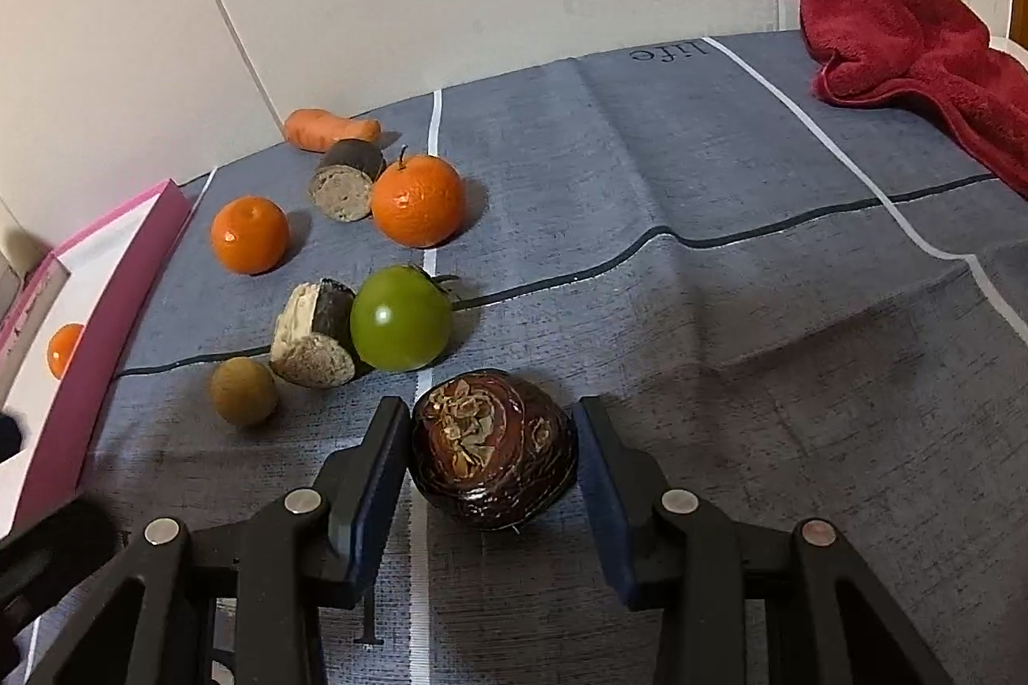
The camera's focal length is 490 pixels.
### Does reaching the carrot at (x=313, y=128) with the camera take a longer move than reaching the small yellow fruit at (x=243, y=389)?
Yes

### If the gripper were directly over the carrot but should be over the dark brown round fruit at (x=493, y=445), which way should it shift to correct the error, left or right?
Right

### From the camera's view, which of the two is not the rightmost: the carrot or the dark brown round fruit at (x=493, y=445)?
The carrot

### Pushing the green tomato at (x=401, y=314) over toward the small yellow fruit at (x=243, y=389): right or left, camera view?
Left

